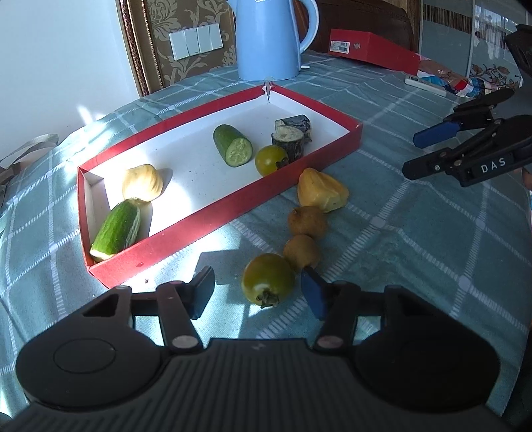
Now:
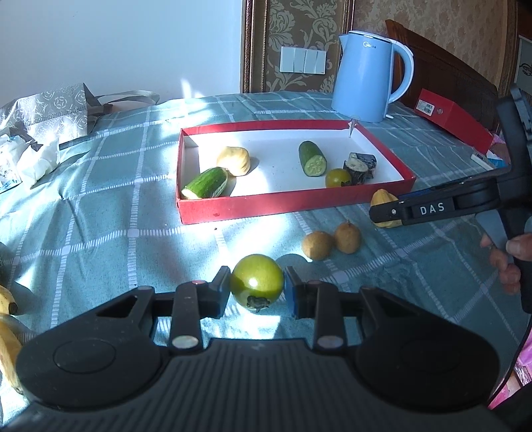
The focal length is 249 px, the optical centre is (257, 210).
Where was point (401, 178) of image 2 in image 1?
[346, 130]
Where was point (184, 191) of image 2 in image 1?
[92, 252]
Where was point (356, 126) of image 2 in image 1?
[272, 89]
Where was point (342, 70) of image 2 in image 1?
[240, 35]
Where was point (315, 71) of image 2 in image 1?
[213, 47]
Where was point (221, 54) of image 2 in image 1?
[108, 65]
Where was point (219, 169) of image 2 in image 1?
[126, 204]
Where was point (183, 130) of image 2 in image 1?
[80, 168]
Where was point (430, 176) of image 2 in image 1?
[373, 116]
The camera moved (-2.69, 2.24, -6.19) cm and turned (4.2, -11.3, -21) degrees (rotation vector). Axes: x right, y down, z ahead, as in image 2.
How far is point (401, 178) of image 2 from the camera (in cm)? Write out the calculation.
Match in image 1: (346, 130)
Lens distortion: too large to triangulate
Depth by eye: about 32.3 cm
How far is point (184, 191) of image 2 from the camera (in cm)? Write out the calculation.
Match in image 1: (92, 252)
Lens distortion: too large to triangulate
Depth by eye: about 24.3 cm
